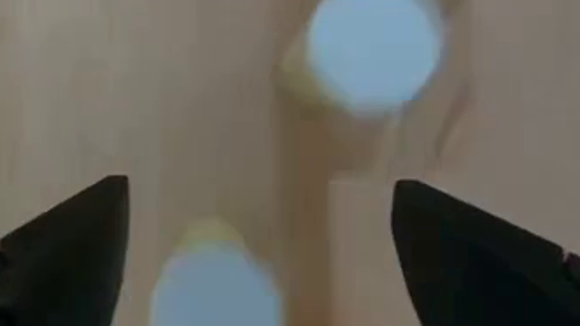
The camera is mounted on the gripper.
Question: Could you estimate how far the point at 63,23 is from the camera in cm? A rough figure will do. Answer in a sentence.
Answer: The camera depth at the point at 63,23 is 16cm.

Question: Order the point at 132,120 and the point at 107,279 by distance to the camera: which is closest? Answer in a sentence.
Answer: Looking at the point at 132,120 and the point at 107,279, the camera sits closer to the point at 107,279.

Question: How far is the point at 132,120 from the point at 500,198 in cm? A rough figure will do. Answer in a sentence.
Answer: Taking depth into account, the point at 132,120 and the point at 500,198 are 12cm apart.

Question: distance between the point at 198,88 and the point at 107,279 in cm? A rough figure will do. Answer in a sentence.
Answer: Measured in 3D, the distance from the point at 198,88 to the point at 107,279 is 9cm.

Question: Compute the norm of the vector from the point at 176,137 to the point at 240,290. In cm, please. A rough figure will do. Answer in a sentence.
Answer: The point at 240,290 lies at a distance from the point at 176,137 of about 7cm.

